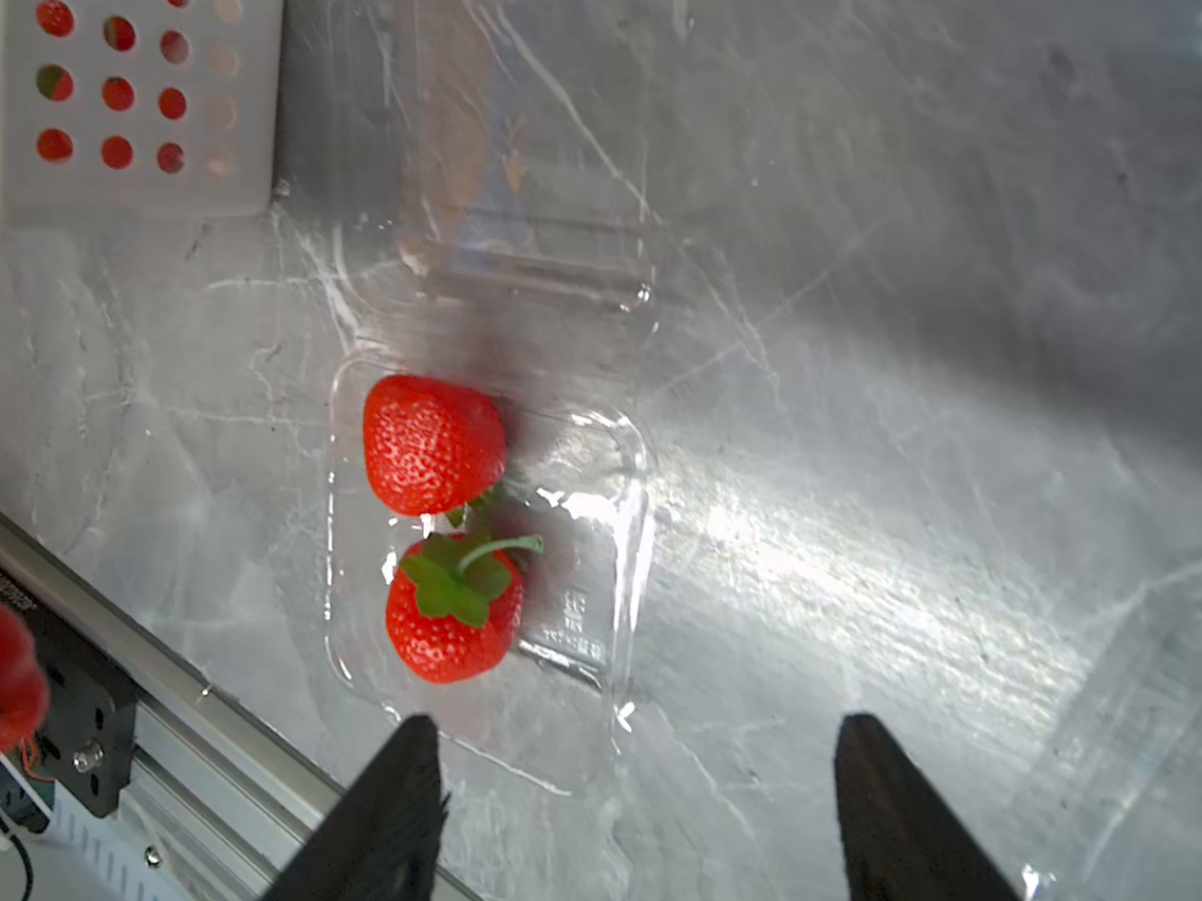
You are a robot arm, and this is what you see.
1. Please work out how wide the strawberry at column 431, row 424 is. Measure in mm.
About 38 millimeters across.
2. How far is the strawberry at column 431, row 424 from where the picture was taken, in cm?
It's about 18.6 centimeters away.
